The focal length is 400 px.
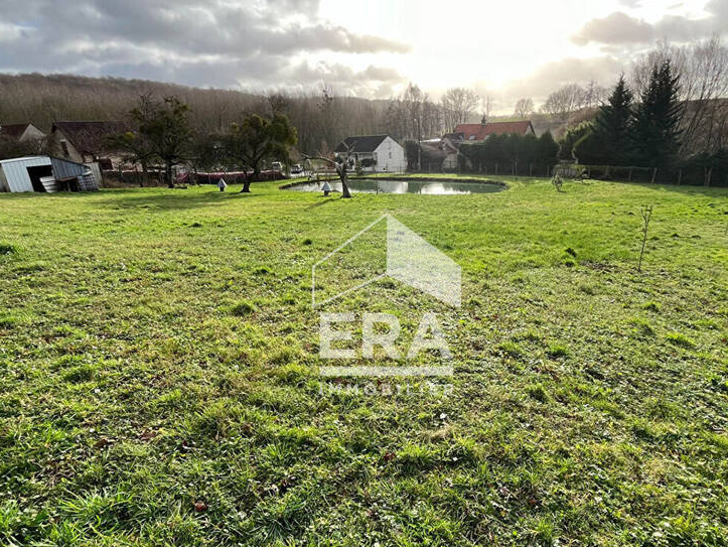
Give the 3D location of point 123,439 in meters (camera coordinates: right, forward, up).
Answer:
(-2.03, 3.41, -1.43)

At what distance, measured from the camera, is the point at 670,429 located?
11.5 ft

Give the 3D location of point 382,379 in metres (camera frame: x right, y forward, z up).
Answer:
(0.23, 4.49, -1.23)

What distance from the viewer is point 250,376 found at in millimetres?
4469

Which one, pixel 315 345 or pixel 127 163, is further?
pixel 127 163

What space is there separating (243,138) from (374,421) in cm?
2621

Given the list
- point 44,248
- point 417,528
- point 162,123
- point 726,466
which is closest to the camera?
point 417,528

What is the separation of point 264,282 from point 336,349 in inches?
124

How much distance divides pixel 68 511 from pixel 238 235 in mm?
10092

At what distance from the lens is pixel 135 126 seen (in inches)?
1630

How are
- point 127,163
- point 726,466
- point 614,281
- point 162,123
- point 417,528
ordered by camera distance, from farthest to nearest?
point 127,163 > point 162,123 > point 614,281 > point 726,466 > point 417,528

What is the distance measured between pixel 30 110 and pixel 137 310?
72.1 metres

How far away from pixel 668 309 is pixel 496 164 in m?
38.9

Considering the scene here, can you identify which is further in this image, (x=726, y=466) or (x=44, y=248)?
(x=44, y=248)

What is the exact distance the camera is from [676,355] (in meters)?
4.86

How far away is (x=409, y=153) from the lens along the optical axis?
2157 inches

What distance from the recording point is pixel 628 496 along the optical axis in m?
2.78

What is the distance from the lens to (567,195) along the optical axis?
22074 mm

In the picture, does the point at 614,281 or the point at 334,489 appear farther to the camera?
the point at 614,281

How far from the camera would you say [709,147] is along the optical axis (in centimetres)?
3571

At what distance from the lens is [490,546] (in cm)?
242

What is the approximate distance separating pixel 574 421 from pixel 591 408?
0.35 m

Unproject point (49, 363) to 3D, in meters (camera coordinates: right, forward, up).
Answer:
(-3.45, 4.57, -1.02)
